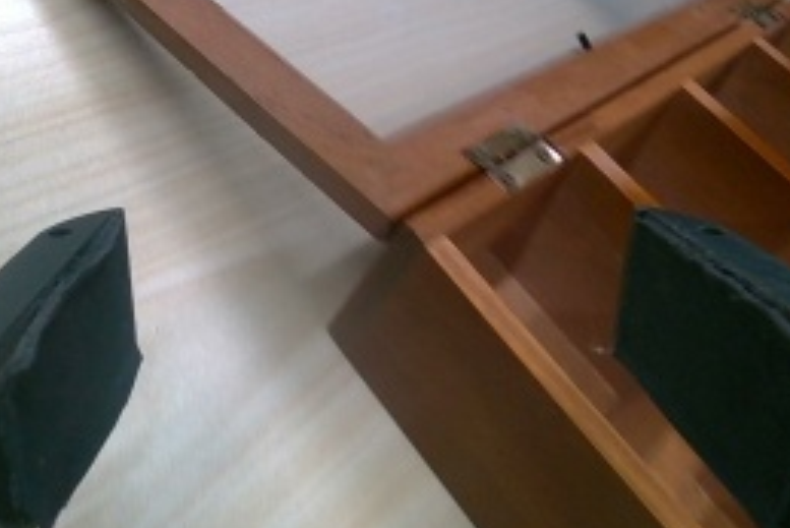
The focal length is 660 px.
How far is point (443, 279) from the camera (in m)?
0.13
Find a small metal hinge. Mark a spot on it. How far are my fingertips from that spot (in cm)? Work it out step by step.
Where the fingertips would meet: at (371, 242), depth ≈ 11.2 cm
Small metal hinge: at (513, 154), depth ≈ 15.9 cm
Ahead = object depth − fingertip depth = 15.9 − 11.2 = 4.7 cm
Right of the fingertips ≈ 3.9 cm
Down from the fingertips ≈ -1.9 cm
Total distance = √(ahead² + right² + down²) = √(4.7² + 3.9² + (-1.9)²) = 6.4 cm
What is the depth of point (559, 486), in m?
0.13
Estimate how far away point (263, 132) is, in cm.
16.0
